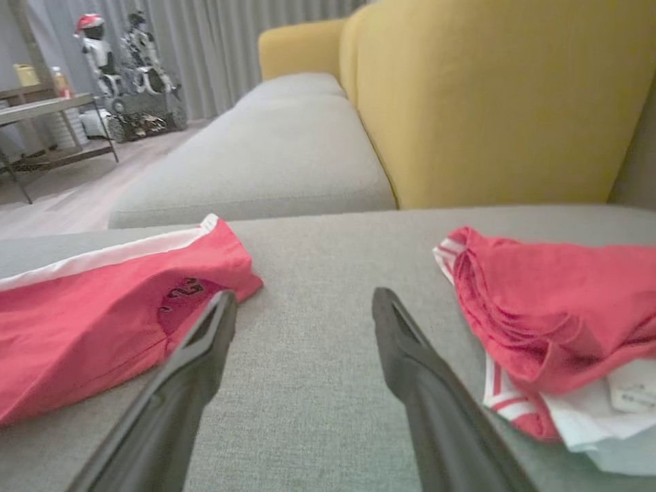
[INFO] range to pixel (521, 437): 6.6 inches
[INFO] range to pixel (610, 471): 6.0 inches
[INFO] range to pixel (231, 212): 23.4 inches
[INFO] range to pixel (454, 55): 18.0 inches
